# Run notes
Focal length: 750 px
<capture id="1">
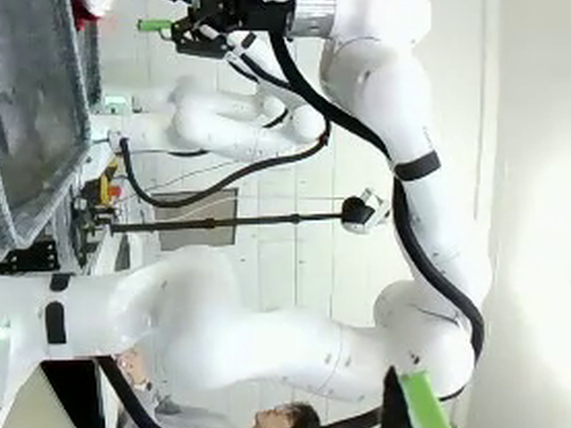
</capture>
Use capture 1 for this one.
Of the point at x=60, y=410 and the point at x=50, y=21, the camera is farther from the point at x=60, y=410.
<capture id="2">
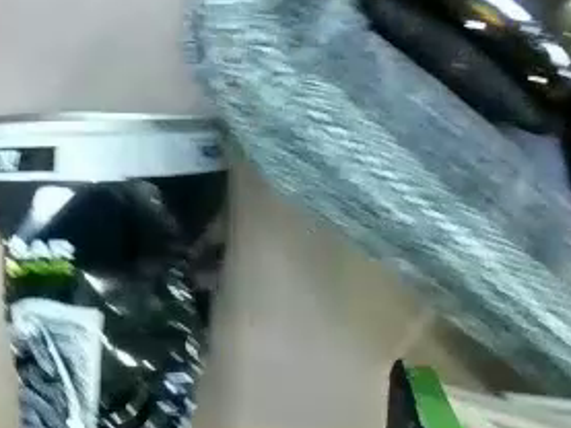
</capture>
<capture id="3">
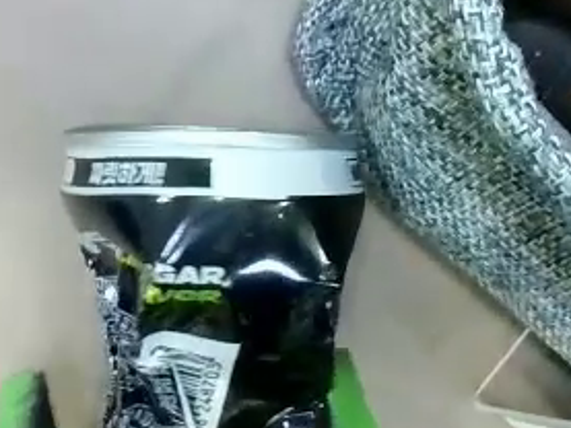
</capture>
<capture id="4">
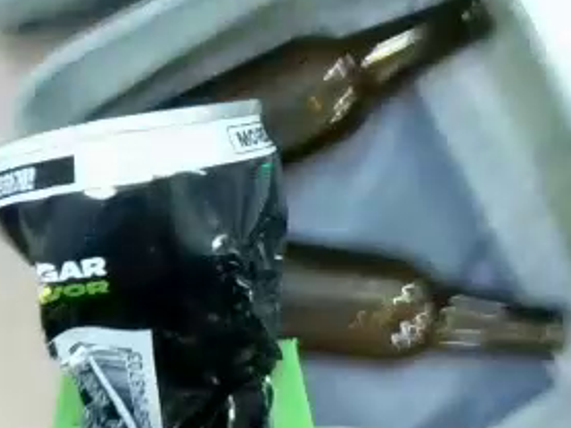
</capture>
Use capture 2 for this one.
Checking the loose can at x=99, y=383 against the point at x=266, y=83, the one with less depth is the point at x=266, y=83.
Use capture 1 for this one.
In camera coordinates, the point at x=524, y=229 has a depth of 10.9 ft.
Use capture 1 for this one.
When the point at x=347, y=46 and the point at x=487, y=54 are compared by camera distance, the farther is the point at x=487, y=54.
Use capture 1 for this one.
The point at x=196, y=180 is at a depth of 8.2 ft.
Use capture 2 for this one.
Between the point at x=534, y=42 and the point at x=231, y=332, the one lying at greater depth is the point at x=231, y=332.
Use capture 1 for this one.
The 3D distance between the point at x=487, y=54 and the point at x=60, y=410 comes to 9.5 ft.
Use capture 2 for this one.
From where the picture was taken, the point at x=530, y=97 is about 0.5 ft away.
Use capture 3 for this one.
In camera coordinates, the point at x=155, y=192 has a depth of 0.4 ft.
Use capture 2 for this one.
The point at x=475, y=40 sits 0.4 ft from the camera.
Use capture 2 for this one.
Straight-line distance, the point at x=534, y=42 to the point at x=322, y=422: 0.4 ft.
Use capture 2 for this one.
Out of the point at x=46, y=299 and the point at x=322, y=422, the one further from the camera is the point at x=322, y=422.
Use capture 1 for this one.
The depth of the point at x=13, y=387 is 3.1 ft.
